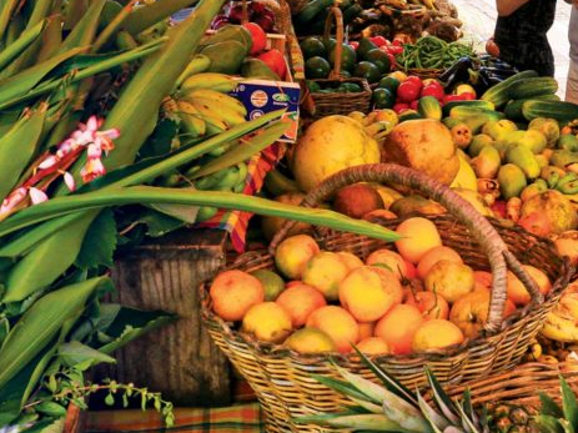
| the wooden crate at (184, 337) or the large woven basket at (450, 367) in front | large woven basket |
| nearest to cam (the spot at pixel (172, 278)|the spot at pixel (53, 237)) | spot at pixel (53, 237) |
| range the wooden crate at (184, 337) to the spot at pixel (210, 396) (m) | 0.11 |
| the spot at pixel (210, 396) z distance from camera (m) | 1.98 |
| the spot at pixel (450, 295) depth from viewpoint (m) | 1.92 |
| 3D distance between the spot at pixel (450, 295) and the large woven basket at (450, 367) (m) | 0.24 |
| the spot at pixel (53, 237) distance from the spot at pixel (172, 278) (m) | 0.35 |
